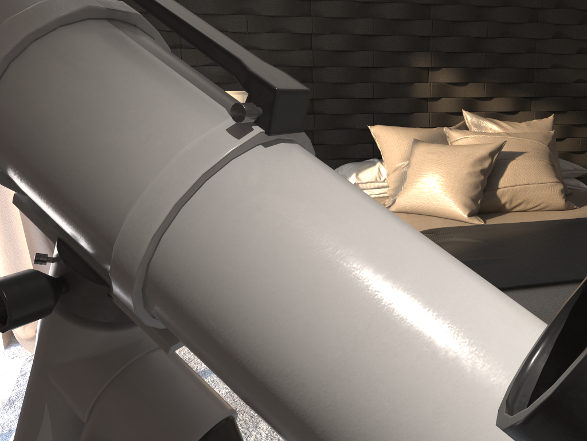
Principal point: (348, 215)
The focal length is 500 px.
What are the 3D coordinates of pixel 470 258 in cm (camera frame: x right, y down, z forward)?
(45, 16, 187)

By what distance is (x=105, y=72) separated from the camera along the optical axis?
0.68 ft

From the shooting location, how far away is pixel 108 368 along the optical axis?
10.3 inches

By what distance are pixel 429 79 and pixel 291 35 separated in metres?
0.97

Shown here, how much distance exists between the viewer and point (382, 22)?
325 cm

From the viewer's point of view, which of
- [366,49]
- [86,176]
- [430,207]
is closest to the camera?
[86,176]

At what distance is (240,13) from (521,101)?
2015 mm

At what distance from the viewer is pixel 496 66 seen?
3501 mm

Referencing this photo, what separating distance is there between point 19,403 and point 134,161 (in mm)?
2384

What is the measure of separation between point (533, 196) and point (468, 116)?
73 centimetres

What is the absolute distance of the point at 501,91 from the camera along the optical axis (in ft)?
11.7

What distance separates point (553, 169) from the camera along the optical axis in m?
2.64

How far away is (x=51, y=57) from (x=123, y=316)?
0.42 feet

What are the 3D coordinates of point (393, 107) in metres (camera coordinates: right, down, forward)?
(0.30, -0.72, 3.39)

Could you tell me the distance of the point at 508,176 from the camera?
101 inches

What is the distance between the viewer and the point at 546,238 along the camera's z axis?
2.07m

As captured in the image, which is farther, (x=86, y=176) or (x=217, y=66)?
(x=217, y=66)

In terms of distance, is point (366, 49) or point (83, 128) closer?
point (83, 128)

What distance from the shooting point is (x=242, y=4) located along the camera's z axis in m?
3.07

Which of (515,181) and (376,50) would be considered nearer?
(515,181)

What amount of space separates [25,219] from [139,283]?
2.68m

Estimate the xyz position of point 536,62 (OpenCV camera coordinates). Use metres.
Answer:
(1.32, -1.07, 3.54)

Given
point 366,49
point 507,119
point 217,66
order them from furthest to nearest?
point 507,119 → point 366,49 → point 217,66
